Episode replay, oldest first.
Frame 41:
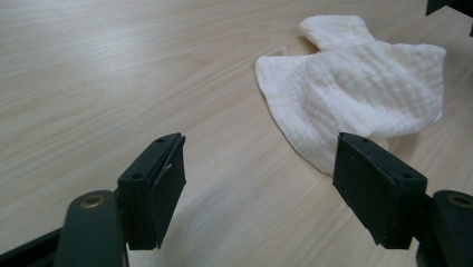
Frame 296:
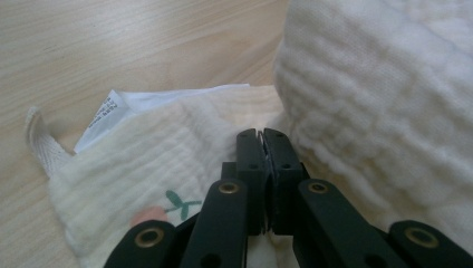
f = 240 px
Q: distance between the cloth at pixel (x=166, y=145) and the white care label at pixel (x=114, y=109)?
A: 28 mm
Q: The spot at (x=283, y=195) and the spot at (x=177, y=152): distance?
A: 45 mm
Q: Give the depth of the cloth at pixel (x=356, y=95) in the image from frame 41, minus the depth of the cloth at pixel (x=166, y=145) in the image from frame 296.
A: 76 mm
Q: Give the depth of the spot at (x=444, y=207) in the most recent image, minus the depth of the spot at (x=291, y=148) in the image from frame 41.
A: -109 mm
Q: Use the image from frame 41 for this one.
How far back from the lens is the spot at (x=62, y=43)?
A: 190 mm
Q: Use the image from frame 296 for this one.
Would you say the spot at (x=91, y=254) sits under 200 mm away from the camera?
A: Yes
